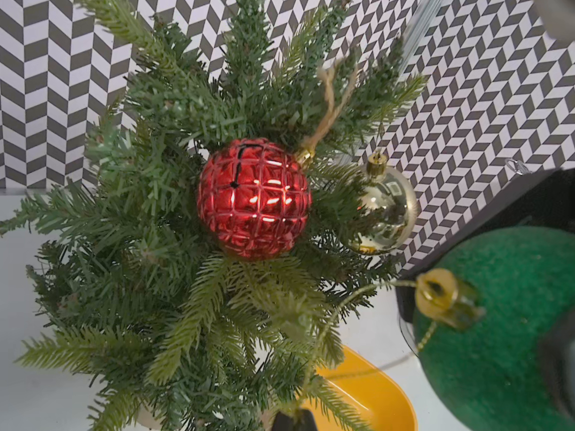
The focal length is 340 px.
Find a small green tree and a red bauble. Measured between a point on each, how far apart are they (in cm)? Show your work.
Small green tree: pixel (189, 302), depth ≈ 15.8 cm
Red bauble: pixel (253, 185), depth ≈ 14.1 cm
Difference across the image ≈ 5.8 cm
Depth difference = 15.8 - 14.1 = 1.7 cm
Distance = √(difference across the image² + depth difference²) = √(5.8² + 1.7²) = 6.0 cm
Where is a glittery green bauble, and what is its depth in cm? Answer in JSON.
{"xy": [533, 269], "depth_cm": 8.0}
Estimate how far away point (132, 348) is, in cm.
19.0
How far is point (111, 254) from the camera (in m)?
0.193
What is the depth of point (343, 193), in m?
0.205
